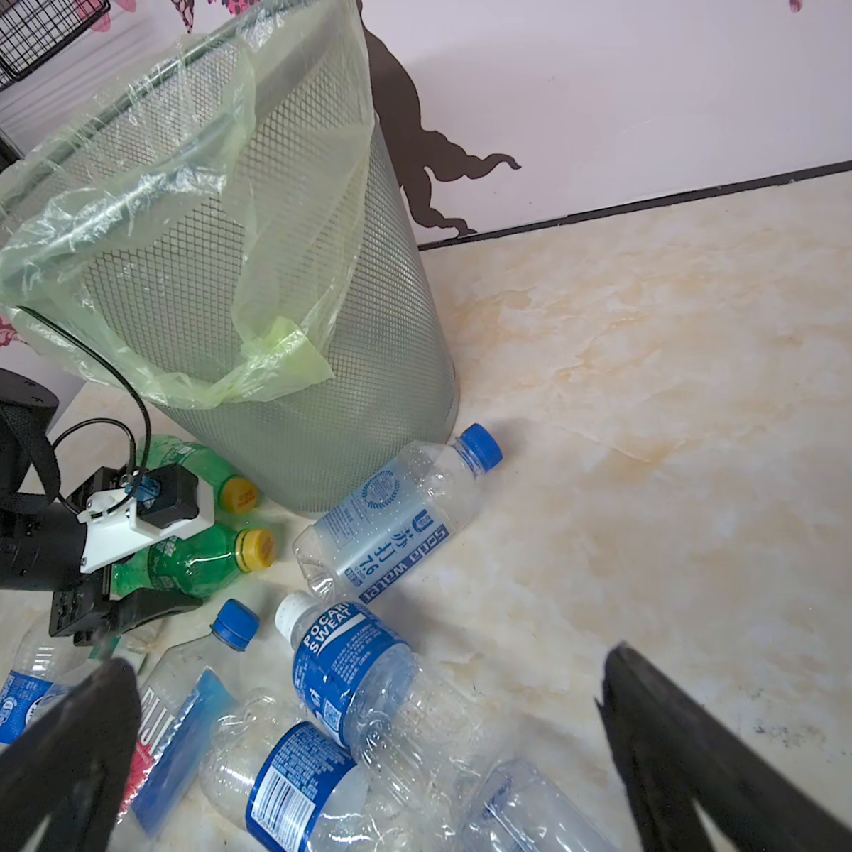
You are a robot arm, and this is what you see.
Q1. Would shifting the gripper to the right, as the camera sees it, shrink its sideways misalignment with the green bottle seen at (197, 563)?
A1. No

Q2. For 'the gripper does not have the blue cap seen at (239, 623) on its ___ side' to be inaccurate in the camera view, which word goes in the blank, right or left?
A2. Left

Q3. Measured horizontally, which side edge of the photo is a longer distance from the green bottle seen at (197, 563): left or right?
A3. Right

